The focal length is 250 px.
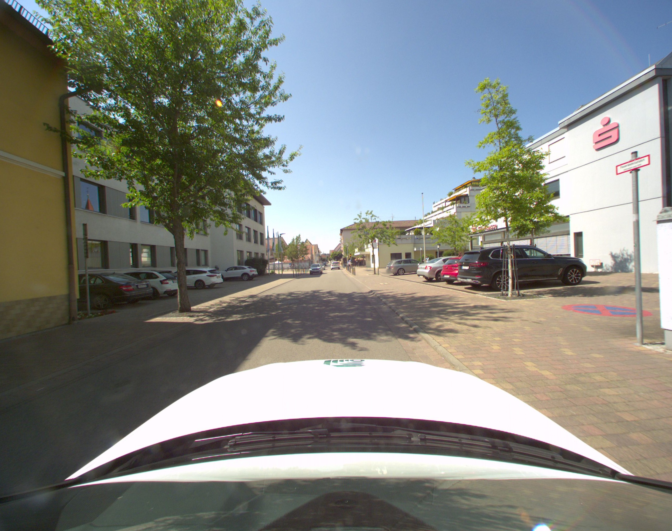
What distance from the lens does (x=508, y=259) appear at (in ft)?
28.5

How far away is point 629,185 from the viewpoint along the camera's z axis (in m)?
12.8

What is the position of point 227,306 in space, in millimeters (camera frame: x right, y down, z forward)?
(-4338, 1613, 9666)

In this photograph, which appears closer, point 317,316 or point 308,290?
point 317,316

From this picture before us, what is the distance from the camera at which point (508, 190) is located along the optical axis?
8329mm

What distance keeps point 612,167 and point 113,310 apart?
1383 cm

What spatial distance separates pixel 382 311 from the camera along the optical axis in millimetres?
7579

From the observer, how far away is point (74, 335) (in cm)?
577

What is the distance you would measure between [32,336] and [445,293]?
38.8 ft

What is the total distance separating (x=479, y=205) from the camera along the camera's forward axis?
8431 millimetres

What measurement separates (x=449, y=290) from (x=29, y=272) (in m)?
13.0

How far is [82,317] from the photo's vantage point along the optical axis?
25.3 feet

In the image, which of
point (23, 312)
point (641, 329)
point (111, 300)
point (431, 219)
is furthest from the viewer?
point (431, 219)

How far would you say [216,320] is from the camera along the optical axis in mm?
7087

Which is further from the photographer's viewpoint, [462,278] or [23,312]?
[462,278]

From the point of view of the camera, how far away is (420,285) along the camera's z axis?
13.4 metres

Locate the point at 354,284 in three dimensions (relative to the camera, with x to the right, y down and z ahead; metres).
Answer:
(0.87, 1.28, 15.96)

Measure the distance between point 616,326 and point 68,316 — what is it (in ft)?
42.8

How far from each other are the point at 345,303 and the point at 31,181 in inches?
359

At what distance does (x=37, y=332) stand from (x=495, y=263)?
46.0ft

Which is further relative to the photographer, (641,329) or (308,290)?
(308,290)

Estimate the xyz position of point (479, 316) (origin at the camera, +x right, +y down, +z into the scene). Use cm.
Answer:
(322, 122, 585)

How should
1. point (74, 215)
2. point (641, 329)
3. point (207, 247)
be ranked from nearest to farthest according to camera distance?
point (641, 329)
point (74, 215)
point (207, 247)
